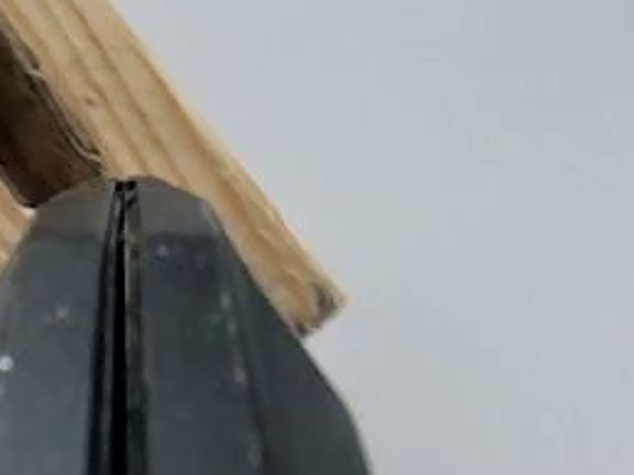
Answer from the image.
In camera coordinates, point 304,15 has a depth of 155 mm.
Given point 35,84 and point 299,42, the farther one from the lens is point 299,42.
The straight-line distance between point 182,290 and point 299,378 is 14 mm.
